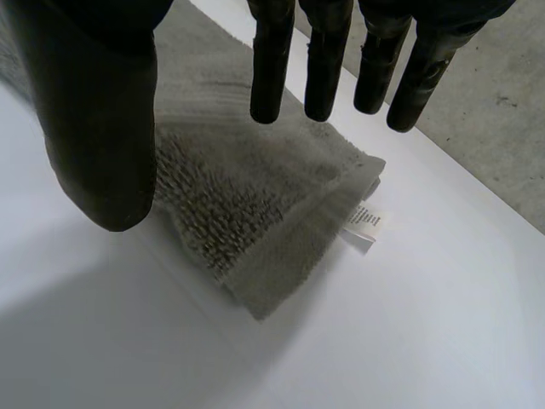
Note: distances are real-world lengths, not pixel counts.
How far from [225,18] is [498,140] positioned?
45.6 cm

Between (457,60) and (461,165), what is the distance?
16.4 cm

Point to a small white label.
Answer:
[364, 223]

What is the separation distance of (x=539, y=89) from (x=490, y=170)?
0.425ft

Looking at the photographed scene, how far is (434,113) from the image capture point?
54.8 centimetres

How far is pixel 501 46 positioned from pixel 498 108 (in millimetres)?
87

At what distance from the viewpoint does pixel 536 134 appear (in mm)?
488

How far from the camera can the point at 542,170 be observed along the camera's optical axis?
497 mm

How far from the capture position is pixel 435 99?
54.0cm

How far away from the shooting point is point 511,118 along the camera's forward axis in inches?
19.58

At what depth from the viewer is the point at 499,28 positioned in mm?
474

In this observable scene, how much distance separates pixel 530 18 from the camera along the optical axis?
45.4 centimetres

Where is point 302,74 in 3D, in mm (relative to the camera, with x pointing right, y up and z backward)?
(50, 190, -501)

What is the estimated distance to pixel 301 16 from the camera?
2.007 ft

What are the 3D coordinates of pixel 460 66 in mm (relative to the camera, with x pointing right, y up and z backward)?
(293, 207, -511)
